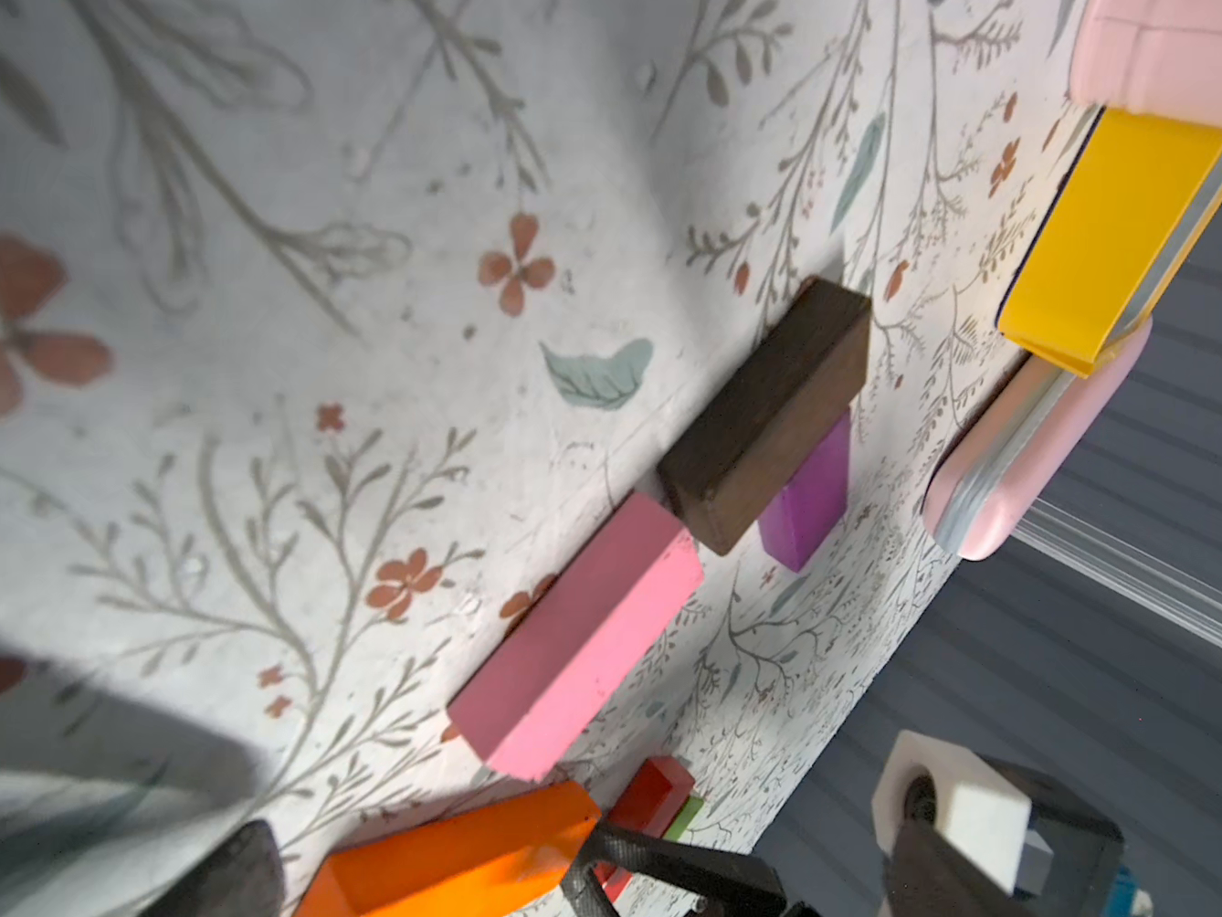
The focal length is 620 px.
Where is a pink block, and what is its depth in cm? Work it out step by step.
Position in the image: (557, 669)
Edges: (481, 757), (681, 524)
Size in pixels = √((681 - 481)² + (757 - 524)²) = 307 px
Real size ≈ 5.9 cm
Depth = focal length · real size / size in pixels = 620 · 5.9 / 307 = 11.9 cm
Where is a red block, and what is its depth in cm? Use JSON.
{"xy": [660, 786], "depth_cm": 23.7}
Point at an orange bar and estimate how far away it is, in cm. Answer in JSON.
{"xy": [399, 897], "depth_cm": 12.4}
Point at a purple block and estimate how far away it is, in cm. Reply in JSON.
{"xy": [806, 509], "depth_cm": 18.2}
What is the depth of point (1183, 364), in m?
0.51
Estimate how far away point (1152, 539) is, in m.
0.68
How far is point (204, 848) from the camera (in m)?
0.10
